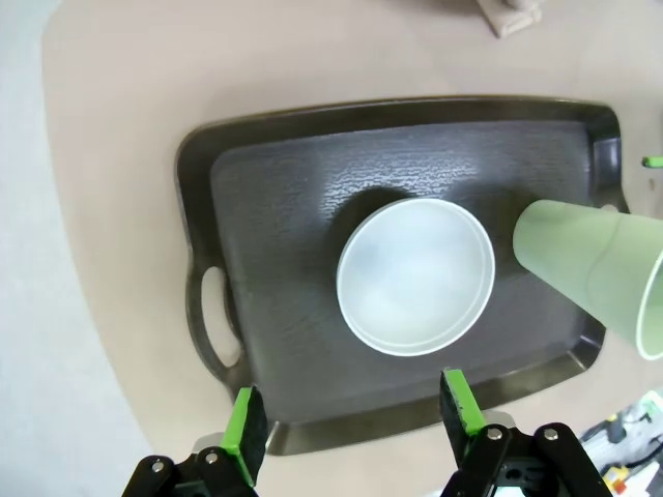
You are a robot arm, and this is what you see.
The image puts the white bowl located at (415, 273) at a depth of 0.298 metres.
The distance between the lens and point (155, 477) is 0.082 metres.
The white bowl located at (415, 273) and point (146, 301) are 0.216 metres apart.
Going straight from point (155, 477) to point (192, 408) covers 0.244 metres.
As far as I can tell, point (192, 408) is 0.302 metres from the camera.
Point (146, 301) has a depth from the camera of 0.270 metres.
From the lens, point (356, 331) is about 0.291 metres away.
The z-distance from the camera to point (205, 376) is 0.298 metres.
